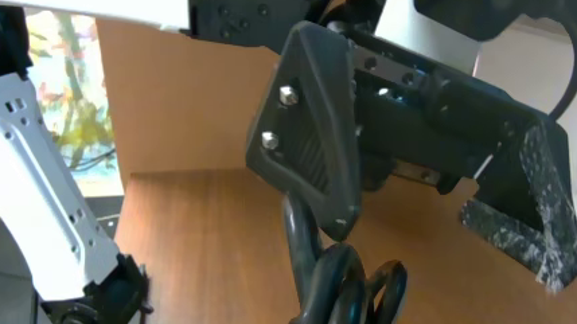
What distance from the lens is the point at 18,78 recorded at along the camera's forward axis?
378mm

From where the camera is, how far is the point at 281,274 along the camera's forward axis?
0.70m

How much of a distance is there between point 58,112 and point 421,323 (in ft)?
8.01

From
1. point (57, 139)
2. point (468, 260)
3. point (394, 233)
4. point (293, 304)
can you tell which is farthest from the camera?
point (57, 139)

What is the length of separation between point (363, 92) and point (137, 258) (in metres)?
0.63

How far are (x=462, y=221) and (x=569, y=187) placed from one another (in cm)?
5.8

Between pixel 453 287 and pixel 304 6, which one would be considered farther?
pixel 453 287

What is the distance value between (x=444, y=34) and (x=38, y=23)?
254.4 centimetres

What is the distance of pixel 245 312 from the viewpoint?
0.62 m

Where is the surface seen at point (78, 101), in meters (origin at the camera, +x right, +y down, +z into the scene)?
(-1.127, -0.323, 2.495)

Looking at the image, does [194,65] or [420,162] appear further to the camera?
[194,65]

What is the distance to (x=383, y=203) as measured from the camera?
0.92 metres

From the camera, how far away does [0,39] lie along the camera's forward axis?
365 millimetres

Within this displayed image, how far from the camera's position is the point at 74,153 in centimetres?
263.3

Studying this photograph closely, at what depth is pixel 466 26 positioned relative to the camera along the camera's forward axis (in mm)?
183

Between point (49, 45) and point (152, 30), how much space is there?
178.8cm

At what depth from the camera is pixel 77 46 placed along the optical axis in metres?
2.36

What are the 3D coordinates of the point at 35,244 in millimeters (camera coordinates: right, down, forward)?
(-221, 73, 401)

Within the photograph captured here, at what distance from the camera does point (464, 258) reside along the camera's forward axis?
29.78 inches

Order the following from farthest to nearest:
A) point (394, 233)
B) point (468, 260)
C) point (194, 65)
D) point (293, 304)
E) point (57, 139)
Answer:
1. point (57, 139)
2. point (194, 65)
3. point (394, 233)
4. point (468, 260)
5. point (293, 304)

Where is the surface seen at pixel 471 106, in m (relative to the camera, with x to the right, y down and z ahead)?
(0.085, -0.026, 0.197)

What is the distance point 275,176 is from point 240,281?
55.0 cm

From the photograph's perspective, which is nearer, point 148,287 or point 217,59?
point 148,287
